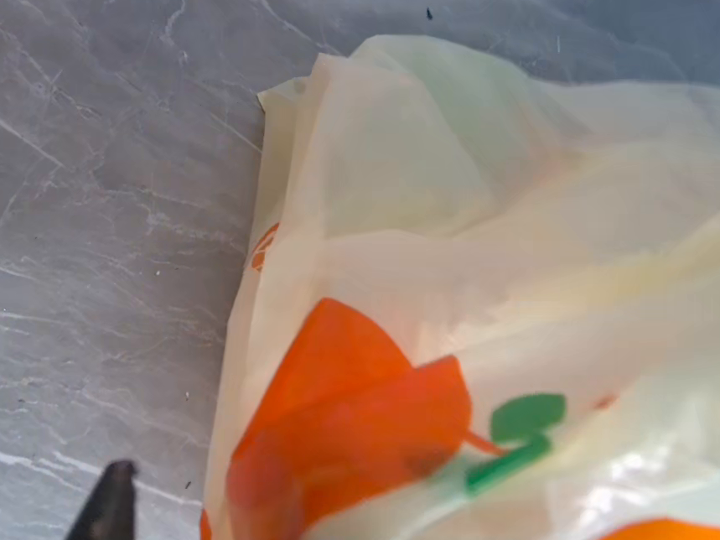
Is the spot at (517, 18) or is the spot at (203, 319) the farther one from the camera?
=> spot at (517, 18)
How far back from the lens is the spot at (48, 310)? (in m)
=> 0.227
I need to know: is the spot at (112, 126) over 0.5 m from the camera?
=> No
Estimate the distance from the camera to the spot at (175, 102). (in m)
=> 0.264
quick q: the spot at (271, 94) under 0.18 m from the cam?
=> No
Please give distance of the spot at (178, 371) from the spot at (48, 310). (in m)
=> 0.063
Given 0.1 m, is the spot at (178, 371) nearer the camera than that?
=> No
